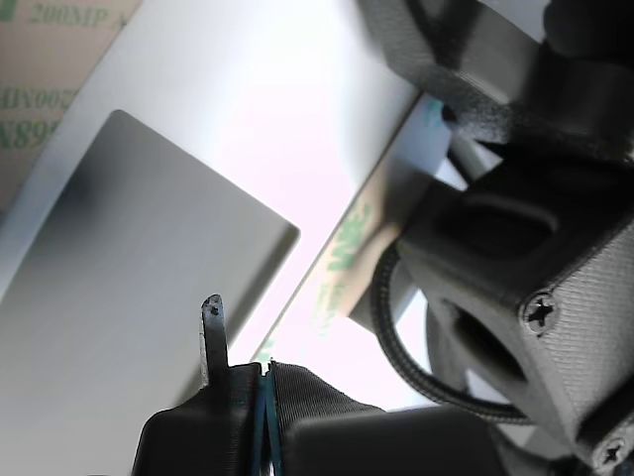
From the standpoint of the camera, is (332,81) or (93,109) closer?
(93,109)

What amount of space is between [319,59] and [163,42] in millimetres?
47

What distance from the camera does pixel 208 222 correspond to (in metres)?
0.163

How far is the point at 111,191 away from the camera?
5.43 inches

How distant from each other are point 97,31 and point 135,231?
0.160ft

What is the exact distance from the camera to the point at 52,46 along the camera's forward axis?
111mm

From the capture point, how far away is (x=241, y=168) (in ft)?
0.535

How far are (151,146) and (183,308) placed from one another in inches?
1.86

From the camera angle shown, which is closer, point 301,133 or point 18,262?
point 18,262

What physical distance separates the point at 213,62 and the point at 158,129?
19 mm

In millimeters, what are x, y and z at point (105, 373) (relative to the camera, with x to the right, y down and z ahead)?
(-55, 30, 159)

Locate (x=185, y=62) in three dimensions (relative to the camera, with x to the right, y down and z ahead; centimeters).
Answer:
(-3.0, -4.0, 13.7)

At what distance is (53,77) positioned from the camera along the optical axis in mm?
114

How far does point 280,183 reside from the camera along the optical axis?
0.577ft

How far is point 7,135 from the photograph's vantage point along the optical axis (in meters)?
0.112

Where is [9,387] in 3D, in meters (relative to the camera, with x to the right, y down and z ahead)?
(-0.073, 0.031, 0.137)

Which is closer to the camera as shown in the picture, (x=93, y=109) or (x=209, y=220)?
(x=93, y=109)

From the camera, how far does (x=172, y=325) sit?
17.0 centimetres

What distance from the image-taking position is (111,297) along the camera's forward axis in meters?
0.151

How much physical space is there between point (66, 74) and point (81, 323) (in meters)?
0.059

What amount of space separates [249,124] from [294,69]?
0.70 inches
